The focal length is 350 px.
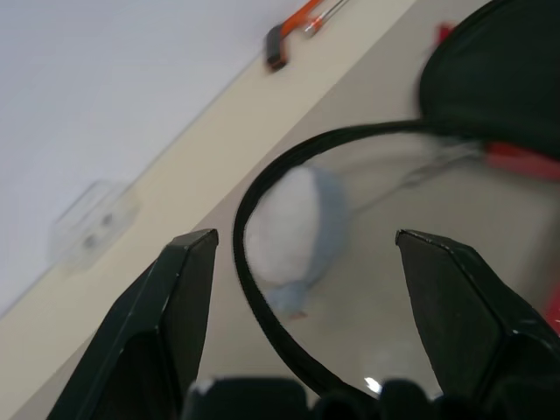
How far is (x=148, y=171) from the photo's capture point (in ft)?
1.58

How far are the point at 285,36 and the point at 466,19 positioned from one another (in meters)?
0.26

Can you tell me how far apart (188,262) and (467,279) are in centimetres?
5.8

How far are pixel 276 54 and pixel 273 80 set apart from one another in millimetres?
46

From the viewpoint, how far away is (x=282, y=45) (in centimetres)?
48.9

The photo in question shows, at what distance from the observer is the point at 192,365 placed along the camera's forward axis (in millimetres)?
75

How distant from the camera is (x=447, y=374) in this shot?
0.08 m

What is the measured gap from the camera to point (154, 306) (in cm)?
6.3

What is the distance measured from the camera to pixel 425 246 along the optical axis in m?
0.09

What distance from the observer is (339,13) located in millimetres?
463

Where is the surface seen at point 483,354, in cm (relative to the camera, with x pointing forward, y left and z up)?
(6.5, -3.8, -2.8)

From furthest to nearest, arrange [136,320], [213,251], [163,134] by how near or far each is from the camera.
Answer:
[163,134]
[213,251]
[136,320]

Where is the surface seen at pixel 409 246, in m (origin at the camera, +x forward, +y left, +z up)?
(0.101, -0.037, -0.011)

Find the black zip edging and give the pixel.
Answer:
[263,306]

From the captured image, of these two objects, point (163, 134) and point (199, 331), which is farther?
point (163, 134)

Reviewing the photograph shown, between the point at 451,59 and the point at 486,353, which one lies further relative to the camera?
the point at 451,59

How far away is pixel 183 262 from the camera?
0.07m
